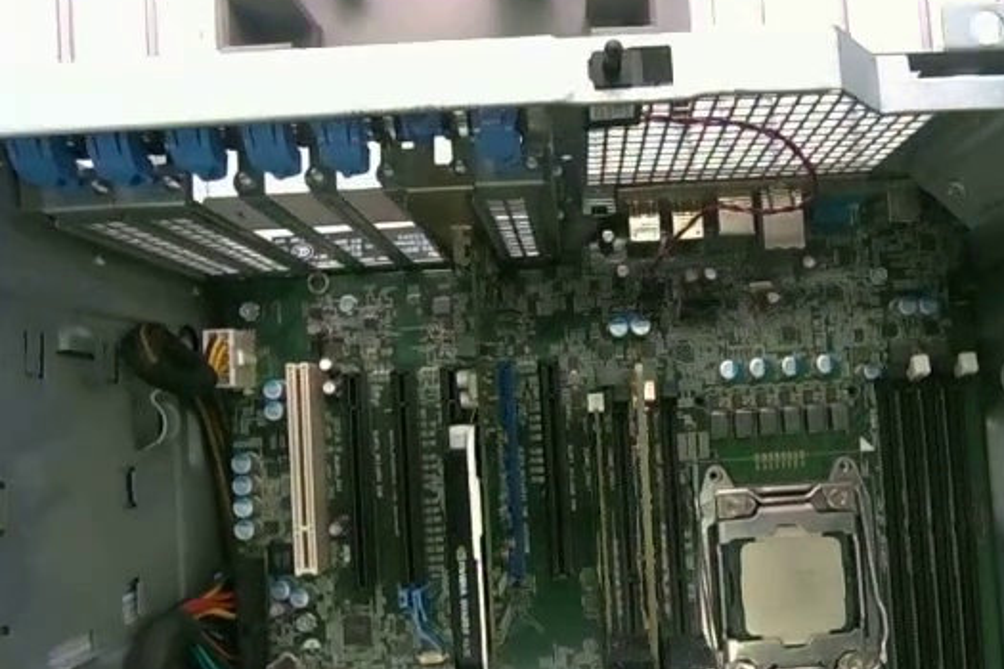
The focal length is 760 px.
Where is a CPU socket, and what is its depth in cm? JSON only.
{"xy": [792, 603], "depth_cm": 31.4}
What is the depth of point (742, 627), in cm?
31.5
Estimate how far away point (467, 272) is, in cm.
25.8
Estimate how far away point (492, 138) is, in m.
0.204
